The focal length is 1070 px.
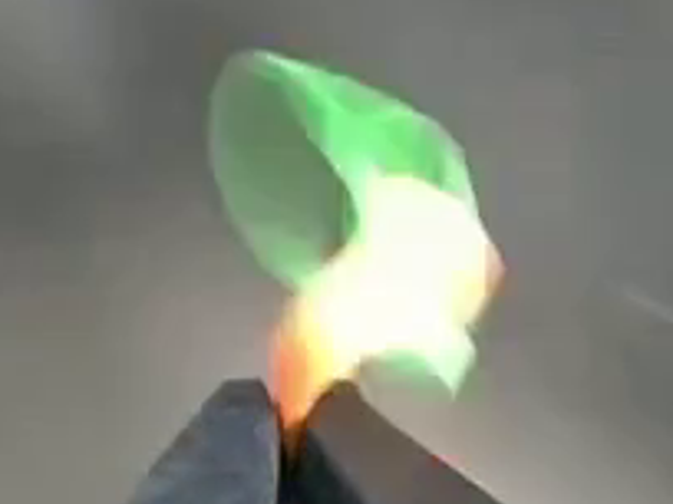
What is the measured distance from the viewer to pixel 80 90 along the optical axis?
0.706 ft

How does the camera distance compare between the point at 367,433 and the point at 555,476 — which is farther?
the point at 555,476

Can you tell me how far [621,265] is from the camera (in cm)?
24.3

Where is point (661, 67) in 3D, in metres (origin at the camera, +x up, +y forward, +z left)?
(0.039, 0.237, -0.067)

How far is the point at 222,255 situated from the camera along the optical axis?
22.7 cm

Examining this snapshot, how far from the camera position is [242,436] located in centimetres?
8.8

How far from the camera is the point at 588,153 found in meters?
0.24

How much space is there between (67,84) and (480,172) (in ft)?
0.29

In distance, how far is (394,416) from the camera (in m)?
0.24

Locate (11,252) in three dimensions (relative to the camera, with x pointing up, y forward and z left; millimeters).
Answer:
(0, 219, 68)

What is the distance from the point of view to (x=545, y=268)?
0.787 ft

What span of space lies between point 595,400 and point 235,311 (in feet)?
0.27

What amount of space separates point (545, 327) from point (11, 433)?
0.390 feet

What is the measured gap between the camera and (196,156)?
22.2 cm

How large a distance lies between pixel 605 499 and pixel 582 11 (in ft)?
0.36

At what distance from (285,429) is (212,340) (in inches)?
5.45

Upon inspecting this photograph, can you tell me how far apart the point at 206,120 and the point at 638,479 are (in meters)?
0.13

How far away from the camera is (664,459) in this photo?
0.25 meters

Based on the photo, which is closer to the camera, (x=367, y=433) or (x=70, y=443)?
(x=367, y=433)

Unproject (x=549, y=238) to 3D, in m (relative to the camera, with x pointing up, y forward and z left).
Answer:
(0.003, 0.239, -0.045)
